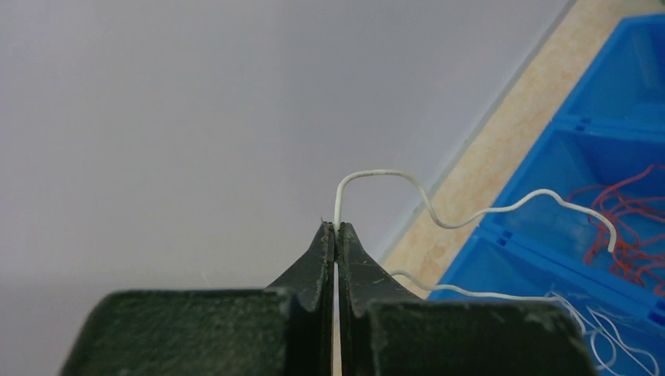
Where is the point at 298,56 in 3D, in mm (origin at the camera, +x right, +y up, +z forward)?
(-56, 186, 477)

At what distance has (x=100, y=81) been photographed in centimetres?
39.1

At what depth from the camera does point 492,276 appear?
1.335 feet

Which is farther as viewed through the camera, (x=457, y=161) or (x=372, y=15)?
(x=457, y=161)

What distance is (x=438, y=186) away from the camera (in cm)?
62.5

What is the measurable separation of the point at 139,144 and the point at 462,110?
53.3cm

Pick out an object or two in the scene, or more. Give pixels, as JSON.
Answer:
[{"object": "white cable", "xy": [392, 172]}]

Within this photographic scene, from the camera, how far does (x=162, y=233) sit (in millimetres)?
474

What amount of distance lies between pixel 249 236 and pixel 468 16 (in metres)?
0.518

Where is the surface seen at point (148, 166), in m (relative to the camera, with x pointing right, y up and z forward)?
(-0.248, 0.028, 0.440)

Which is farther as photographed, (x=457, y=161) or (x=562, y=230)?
(x=457, y=161)

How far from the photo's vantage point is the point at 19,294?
422 millimetres

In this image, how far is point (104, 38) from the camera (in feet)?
1.248

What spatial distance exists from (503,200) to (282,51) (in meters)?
0.344

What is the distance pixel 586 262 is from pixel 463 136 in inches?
12.51

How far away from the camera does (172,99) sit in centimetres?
42.8

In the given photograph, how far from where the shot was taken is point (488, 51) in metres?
0.613
